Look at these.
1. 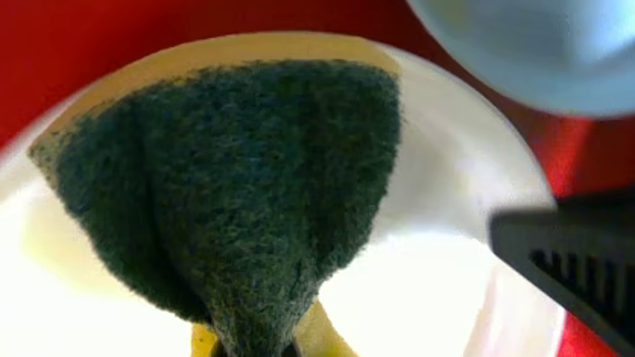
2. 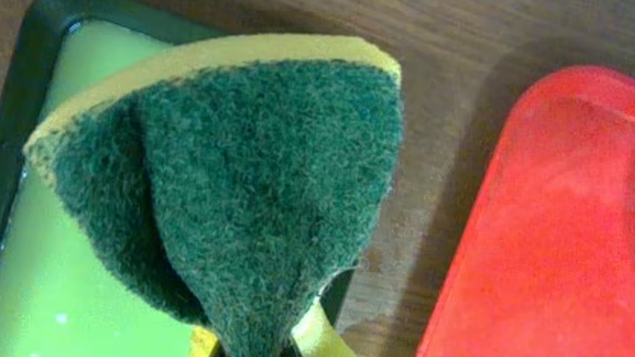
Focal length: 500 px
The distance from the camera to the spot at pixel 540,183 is 12 inches.
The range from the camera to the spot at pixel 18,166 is 10 inches.
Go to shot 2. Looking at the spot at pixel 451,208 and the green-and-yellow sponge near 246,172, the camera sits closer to the green-and-yellow sponge near 246,172.
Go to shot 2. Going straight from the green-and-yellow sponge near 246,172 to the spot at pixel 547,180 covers 11 inches.
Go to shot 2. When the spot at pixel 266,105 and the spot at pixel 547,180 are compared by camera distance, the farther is the spot at pixel 547,180.
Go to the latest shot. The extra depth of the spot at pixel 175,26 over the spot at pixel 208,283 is 7 inches.
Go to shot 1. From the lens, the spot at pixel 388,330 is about 7 inches away.
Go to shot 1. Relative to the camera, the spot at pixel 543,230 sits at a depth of 6 inches.
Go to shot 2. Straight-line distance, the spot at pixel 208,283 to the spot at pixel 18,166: 9 inches.
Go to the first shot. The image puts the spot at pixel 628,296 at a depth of 5 inches.
